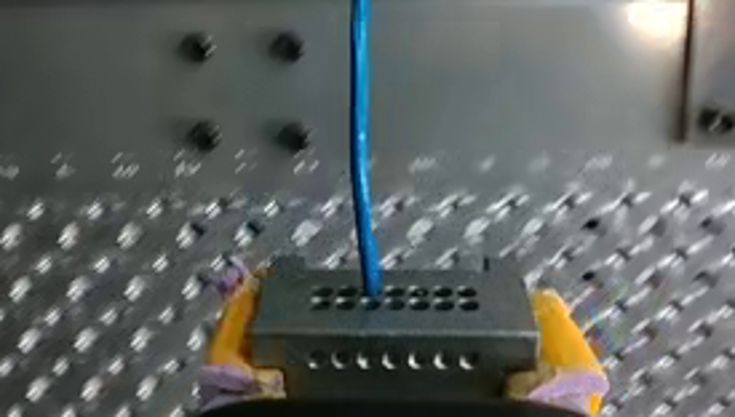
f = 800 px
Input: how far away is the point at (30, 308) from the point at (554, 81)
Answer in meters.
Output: 0.198 m.
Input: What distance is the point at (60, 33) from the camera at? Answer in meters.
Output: 0.260 m.
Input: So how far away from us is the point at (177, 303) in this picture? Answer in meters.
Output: 0.288 m.
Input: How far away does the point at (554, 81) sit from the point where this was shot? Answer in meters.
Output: 0.263 m.
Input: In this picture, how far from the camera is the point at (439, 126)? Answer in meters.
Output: 0.268 m.
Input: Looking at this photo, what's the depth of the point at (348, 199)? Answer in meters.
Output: 0.276 m.
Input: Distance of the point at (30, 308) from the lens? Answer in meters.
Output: 0.289 m.
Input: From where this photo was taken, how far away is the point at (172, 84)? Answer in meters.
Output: 0.264 m.
